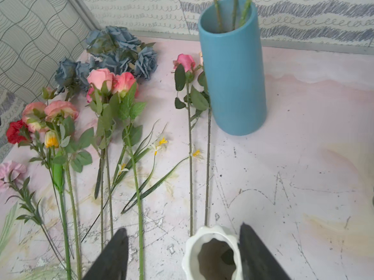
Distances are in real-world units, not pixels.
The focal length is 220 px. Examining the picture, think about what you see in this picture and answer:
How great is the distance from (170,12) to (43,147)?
46.6cm

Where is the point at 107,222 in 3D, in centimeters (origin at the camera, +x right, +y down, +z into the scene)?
(-15.3, 14.3, 42.2)

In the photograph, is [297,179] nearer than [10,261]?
Yes

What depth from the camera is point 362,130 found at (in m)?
0.360

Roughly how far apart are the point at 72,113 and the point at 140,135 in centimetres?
21.4

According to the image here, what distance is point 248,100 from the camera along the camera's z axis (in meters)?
0.325

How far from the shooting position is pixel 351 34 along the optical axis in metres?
0.423

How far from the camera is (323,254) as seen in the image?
315 mm

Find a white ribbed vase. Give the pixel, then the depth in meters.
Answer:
(212, 263), 0.201 meters

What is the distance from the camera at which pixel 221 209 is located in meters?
0.373

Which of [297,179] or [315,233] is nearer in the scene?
[315,233]

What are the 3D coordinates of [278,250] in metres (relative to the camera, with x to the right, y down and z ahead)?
(0.131, 0.145, 0.330)

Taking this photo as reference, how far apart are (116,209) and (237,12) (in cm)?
37.8

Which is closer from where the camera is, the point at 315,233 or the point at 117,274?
the point at 117,274

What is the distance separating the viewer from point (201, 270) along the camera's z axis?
193 millimetres

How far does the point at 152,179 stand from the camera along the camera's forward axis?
0.431 metres

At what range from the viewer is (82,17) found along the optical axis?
2.314 ft

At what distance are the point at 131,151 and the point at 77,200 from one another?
0.150 metres
